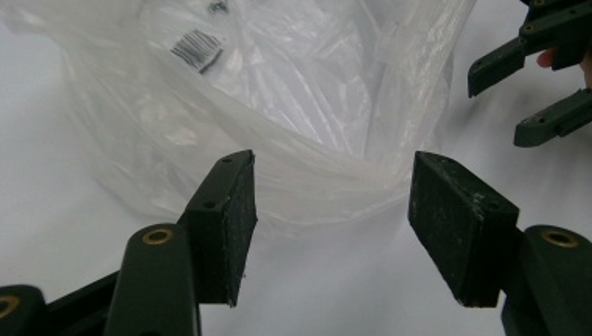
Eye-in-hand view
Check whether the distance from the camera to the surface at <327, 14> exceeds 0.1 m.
Yes
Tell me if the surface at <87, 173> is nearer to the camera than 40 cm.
Yes
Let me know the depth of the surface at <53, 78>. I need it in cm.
18.4
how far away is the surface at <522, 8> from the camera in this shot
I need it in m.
0.345
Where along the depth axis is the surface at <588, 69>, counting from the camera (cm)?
23.8
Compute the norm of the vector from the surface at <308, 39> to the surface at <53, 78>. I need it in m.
0.157
